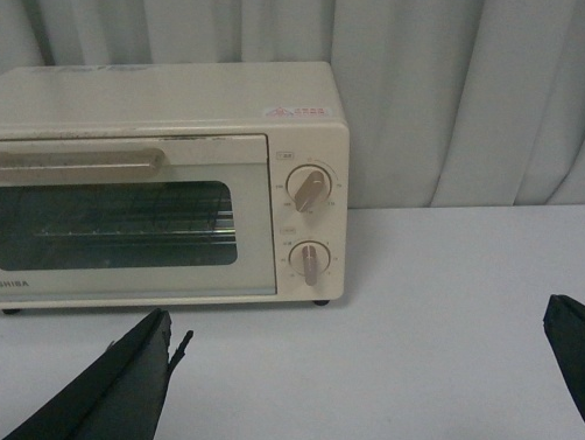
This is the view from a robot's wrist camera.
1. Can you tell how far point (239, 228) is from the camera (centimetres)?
Looks like 40.2 cm.
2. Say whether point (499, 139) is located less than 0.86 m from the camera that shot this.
yes
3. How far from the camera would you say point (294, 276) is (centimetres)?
The camera is 42.8 cm from point (294, 276).
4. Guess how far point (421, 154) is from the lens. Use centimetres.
I'd say 59.5 cm.
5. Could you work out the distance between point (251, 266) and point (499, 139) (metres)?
approx 0.346 m
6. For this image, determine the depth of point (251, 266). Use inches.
Maybe 16.8 in.
